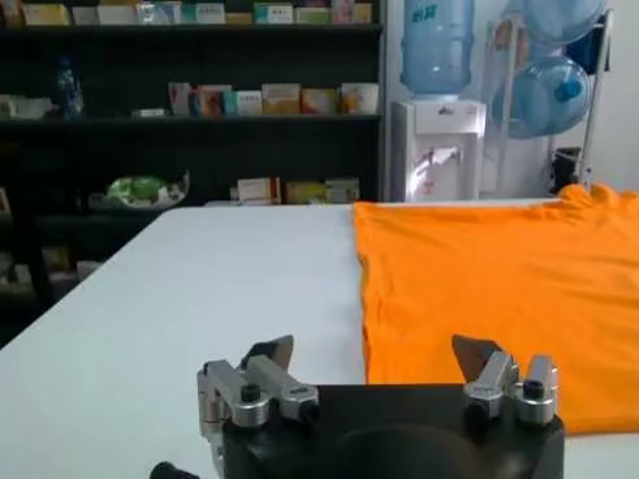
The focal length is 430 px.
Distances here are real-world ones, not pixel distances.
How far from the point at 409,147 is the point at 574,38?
674 millimetres

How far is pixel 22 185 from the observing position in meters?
1.588

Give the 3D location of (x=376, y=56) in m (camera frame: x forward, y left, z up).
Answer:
(1.745, -0.236, 0.744)

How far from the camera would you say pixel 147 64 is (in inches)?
70.40

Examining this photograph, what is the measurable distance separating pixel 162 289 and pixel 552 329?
0.359 m

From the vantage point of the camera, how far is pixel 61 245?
2.027 m

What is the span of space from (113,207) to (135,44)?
64.9cm

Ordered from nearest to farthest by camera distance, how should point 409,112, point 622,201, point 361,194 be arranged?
point 622,201
point 409,112
point 361,194

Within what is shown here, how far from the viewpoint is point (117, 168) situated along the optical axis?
192.4 centimetres

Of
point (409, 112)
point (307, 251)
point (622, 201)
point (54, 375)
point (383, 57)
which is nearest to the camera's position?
point (54, 375)

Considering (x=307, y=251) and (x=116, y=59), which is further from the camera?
(x=116, y=59)

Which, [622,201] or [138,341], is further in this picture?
[622,201]

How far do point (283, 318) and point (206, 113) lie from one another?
1561 mm

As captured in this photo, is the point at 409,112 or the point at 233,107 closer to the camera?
the point at 409,112

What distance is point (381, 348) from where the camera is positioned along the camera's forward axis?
32.3 centimetres

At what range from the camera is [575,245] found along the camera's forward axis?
0.479 metres

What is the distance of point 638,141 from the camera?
185.4 cm

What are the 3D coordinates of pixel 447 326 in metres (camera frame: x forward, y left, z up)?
(0.345, -0.105, -0.071)

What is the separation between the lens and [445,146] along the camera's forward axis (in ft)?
5.036

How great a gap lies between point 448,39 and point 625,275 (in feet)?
4.236

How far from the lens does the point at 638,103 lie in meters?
1.797

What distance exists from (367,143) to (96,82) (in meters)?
1.132

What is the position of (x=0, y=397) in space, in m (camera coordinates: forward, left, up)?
(0.298, 0.210, -0.105)
